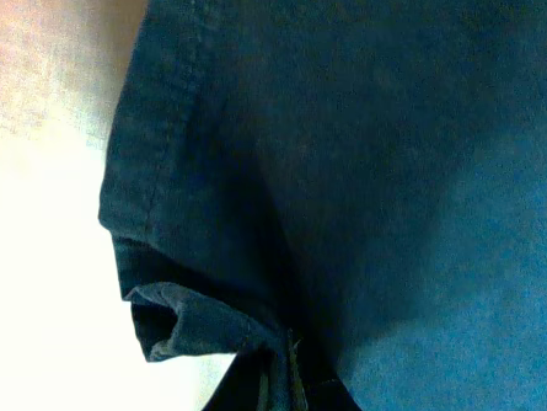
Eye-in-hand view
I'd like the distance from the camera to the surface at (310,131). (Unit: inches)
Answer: 4.0 in.
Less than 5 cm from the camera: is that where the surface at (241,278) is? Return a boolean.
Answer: False
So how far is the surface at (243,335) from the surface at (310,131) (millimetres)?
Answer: 52 mm.
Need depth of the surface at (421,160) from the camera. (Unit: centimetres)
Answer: 10.2 cm.
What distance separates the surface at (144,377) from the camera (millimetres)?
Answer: 121 mm.
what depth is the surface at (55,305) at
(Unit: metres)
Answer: 0.107 m.
